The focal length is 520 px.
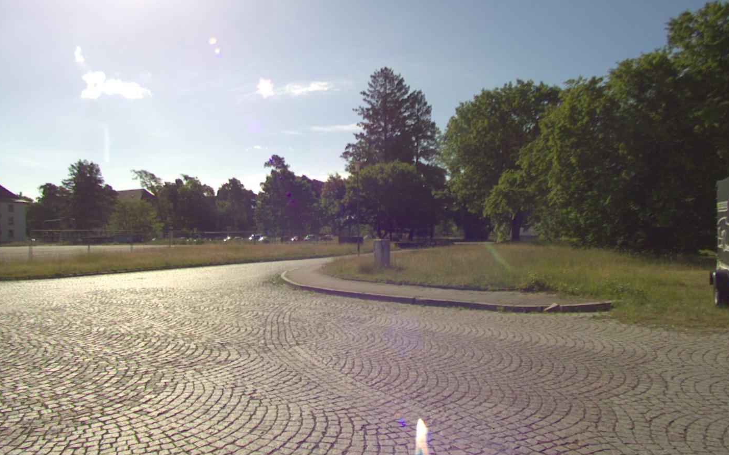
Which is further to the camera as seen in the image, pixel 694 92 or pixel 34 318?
pixel 694 92

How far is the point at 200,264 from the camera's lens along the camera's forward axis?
2931 cm

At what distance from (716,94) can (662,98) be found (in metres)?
4.03

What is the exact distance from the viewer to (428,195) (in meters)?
71.0

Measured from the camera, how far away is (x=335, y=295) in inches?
545

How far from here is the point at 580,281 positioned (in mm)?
12300

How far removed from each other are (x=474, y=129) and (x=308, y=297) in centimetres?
4570

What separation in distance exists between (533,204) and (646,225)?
5494mm

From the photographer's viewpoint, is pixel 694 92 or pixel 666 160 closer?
pixel 666 160

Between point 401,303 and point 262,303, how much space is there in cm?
323

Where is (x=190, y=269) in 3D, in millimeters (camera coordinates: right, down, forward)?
(-9742, 2290, 28070)

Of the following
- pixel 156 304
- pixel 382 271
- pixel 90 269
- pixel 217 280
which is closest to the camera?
pixel 156 304

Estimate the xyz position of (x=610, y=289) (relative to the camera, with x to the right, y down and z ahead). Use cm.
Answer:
(498, 125, 1135)

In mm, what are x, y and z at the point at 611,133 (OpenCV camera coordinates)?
(11279, -4212, 25591)

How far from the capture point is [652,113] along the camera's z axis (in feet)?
85.5

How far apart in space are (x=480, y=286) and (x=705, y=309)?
437cm

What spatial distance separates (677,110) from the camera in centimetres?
2678

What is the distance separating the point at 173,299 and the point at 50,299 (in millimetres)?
3365

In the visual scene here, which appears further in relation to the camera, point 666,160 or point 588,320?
point 666,160

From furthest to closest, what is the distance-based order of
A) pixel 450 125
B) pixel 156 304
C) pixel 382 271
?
pixel 450 125 → pixel 382 271 → pixel 156 304

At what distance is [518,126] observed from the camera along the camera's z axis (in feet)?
192

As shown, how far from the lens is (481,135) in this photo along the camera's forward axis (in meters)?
57.3

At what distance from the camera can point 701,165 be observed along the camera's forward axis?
2526 cm
